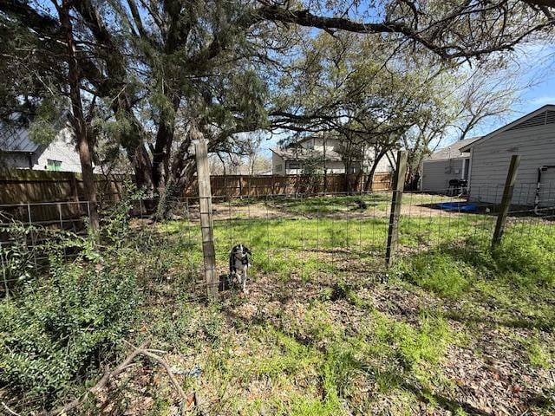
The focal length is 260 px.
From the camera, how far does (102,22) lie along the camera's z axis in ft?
11.7

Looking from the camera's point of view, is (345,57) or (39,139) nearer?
(39,139)

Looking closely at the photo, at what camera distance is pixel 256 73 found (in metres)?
4.19

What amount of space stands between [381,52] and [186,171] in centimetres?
665

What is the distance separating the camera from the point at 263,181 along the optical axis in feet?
53.3

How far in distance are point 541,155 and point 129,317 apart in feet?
39.9

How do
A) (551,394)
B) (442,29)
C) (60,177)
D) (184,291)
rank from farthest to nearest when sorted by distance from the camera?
(60,177) > (442,29) > (184,291) > (551,394)

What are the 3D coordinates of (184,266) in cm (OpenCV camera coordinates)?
(-121, 76, 334)

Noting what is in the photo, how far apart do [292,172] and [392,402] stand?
2120 cm

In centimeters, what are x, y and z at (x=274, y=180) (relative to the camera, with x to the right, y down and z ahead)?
(-20, -176, 1669)

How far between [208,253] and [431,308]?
2.23 metres

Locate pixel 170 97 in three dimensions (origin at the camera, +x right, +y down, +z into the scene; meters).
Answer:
(-1.45, -1.50, 3.51)

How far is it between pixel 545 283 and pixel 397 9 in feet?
15.4

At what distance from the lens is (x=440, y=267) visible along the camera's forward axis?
3.22 metres

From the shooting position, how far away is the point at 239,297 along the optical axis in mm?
2734

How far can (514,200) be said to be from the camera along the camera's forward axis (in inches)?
370

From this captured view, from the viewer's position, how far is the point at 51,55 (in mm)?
2980

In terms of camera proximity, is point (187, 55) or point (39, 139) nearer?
point (39, 139)

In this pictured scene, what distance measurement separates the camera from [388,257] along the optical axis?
318cm

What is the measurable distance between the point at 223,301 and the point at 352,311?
128 cm

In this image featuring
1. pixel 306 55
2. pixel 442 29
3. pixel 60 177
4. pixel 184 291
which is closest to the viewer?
pixel 184 291

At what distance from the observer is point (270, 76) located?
18.9 ft
